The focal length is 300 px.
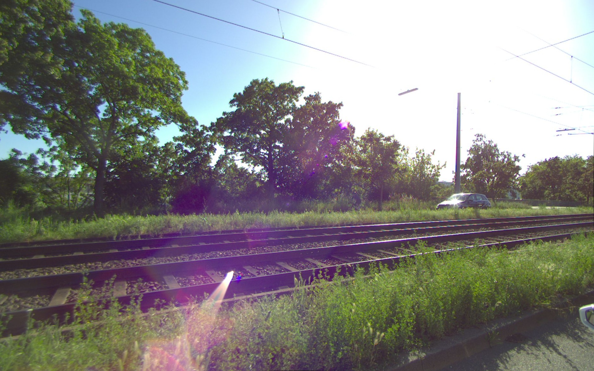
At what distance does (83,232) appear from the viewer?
307 inches

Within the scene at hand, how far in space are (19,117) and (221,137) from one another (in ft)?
40.9

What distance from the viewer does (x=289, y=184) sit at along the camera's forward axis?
2726cm

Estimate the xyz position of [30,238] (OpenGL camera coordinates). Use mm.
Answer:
(-6432, -1178, -7290)

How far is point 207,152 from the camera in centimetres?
2747

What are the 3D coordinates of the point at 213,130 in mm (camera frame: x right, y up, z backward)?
(-6695, 4313, -23657)

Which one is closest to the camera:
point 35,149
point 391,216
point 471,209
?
point 391,216

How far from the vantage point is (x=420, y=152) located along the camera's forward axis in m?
37.6

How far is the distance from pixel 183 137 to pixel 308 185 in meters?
11.4

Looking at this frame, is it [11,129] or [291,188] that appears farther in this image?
[291,188]

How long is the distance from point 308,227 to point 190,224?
13.1 feet

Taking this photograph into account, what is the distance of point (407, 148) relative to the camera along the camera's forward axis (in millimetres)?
36104

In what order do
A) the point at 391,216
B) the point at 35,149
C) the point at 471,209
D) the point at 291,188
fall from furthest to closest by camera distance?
1. the point at 291,188
2. the point at 35,149
3. the point at 471,209
4. the point at 391,216

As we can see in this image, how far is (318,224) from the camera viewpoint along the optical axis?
11304 millimetres

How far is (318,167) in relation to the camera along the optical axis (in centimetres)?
2873

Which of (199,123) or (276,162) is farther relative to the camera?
(276,162)

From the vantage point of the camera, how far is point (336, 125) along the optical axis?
25365 millimetres

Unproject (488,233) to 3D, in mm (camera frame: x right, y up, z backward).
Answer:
(6358, -1465, -10204)

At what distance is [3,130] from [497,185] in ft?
132

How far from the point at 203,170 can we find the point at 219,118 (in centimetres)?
436

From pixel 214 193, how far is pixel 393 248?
1180 centimetres

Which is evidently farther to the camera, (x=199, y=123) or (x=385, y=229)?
(x=199, y=123)

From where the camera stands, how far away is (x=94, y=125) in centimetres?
2005
